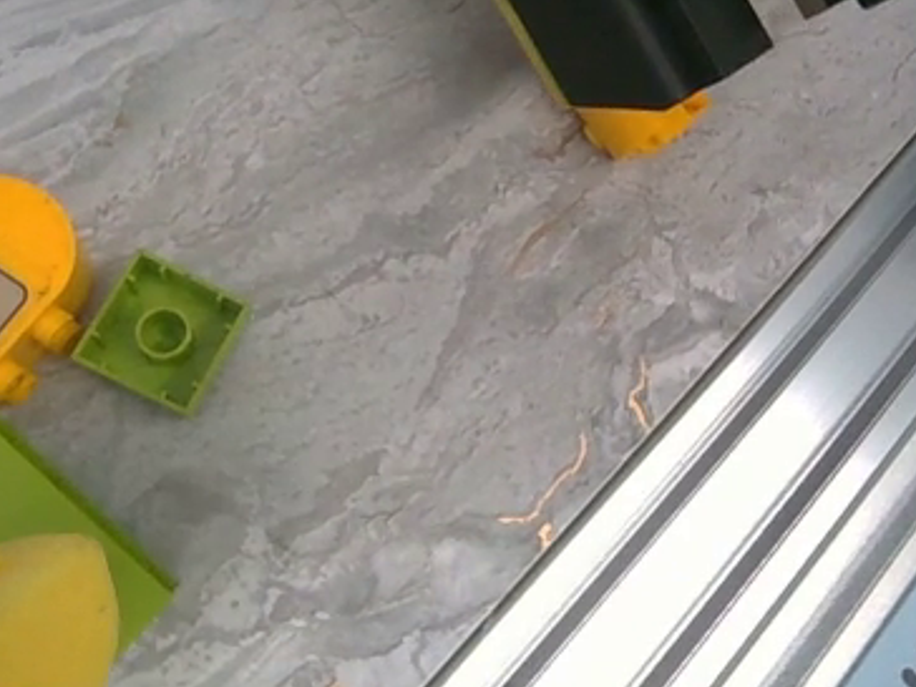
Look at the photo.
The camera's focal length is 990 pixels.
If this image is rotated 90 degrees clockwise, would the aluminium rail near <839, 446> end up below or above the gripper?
below
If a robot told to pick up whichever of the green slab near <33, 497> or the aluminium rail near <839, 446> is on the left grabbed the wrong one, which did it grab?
the aluminium rail
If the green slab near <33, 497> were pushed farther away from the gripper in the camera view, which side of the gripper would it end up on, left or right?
left
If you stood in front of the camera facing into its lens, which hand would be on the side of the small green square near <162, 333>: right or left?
right
